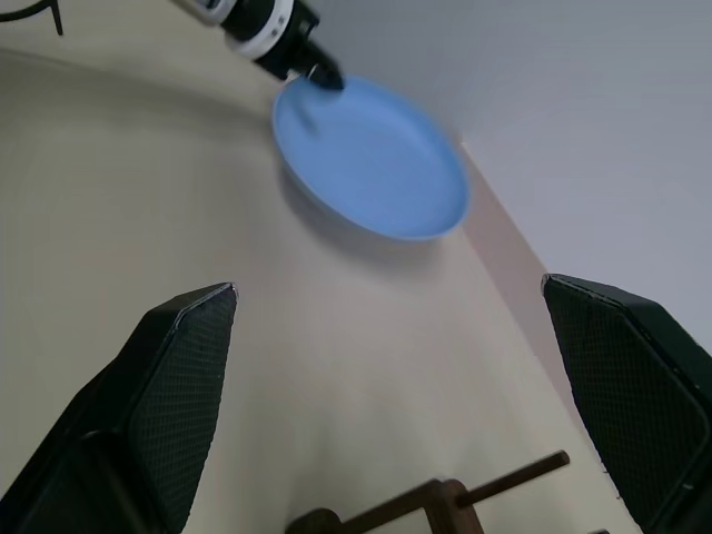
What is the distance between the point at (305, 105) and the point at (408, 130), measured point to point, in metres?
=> 0.124 m.
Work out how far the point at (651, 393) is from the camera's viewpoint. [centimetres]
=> 6.5 cm.
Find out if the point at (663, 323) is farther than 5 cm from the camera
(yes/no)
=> Yes.
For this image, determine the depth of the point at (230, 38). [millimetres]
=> 352 mm.
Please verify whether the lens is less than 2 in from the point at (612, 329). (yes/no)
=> No.
